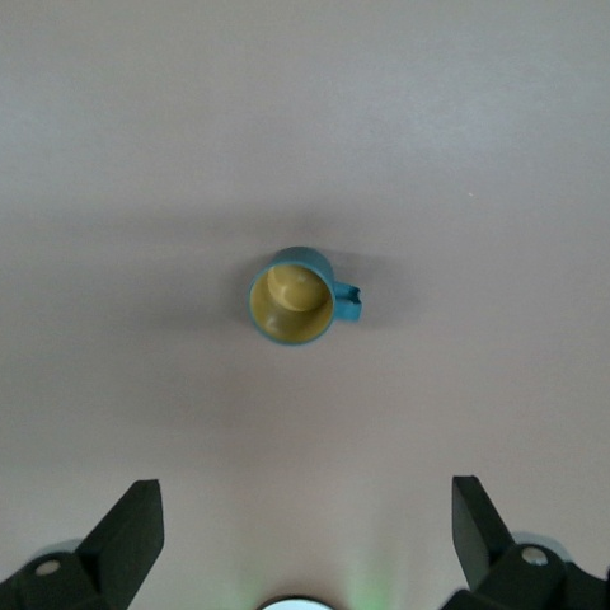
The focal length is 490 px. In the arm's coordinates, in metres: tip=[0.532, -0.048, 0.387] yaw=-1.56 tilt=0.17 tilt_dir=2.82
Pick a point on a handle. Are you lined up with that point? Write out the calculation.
Handle: pixel (350, 305)
Going straight down, the gripper lands at: (345, 265)
Gap right in the image ~ 0.006 m
Gap up in the image ~ -0.024 m
Image right, in the arm's axes = (cos(yaw), sin(yaw)) = (cos(-1.56), sin(-1.56)) = (0.011, -1.000)
Image up, in the arm's axes = (-sin(yaw), cos(yaw)) = (1.000, 0.011)
Move = gap right * image right + gap up * image up = 0.006 * (0.011, -1.000) + (-0.024) * (1.000, 0.011) = (-0.024, -0.006) m
Goal = tip + move = (0.532, -0.048) + (-0.024, -0.006) = (0.508, -0.054) m
Distance to move = sqrt((-0.024)**2 + (-0.006)**2) = 0.025 m
Lined up (within 0.02 m)? 0.025 >= 0.02, so no
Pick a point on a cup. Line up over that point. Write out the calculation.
Cup: pixel (295, 301)
Going straight down, the gripper lands at: (345, 265)
Gap right in the image ~ -0.056 m
Gap up in the image ~ -0.040 m
Image right, in the arm's axes = (cos(yaw), sin(yaw)) = (cos(-1.56), sin(-1.56)) = (0.011, -1.000)
Image up, in the arm's axes = (-sin(yaw), cos(yaw)) = (1.000, 0.011)
Move = gap right * image right + gap up * image up = -0.056 * (0.011, -1.000) + (-0.040) * (1.000, 0.011) = (-0.041, 0.056) m
Goal = tip + move = (0.532, -0.048) + (-0.041, 0.056) = (0.491, 0.008) m
Distance to move = sqrt((-0.041)**2 + 0.056**2) = 0.069 m
Lined up before the move (within 0.02 m)? 0.069 >= 0.02, so no
